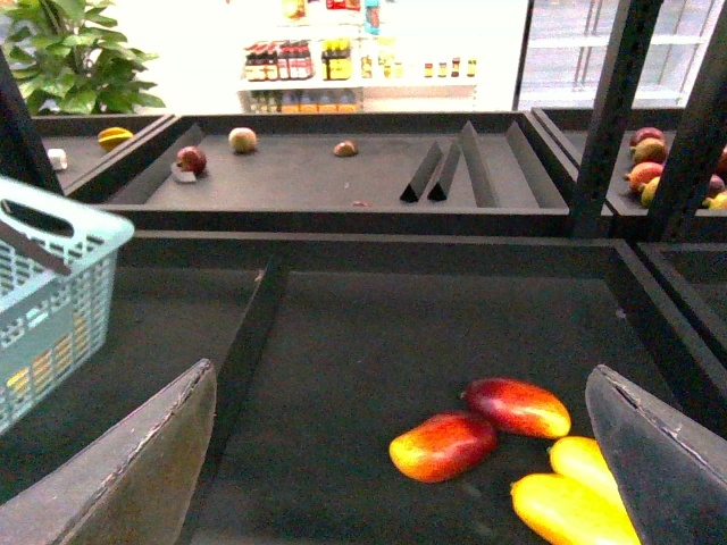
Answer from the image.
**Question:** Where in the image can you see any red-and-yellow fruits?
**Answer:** [482, 427]

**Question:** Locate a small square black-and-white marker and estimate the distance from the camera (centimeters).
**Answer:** I can't answer that: there isn't a small square black-and-white marker in the photo.

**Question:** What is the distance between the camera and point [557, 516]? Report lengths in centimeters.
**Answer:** 42.8 cm

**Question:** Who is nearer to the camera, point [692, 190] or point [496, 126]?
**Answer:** point [692, 190]

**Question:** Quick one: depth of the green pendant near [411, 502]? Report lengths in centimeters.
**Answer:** I can't tell, because I don't see any green pendant.

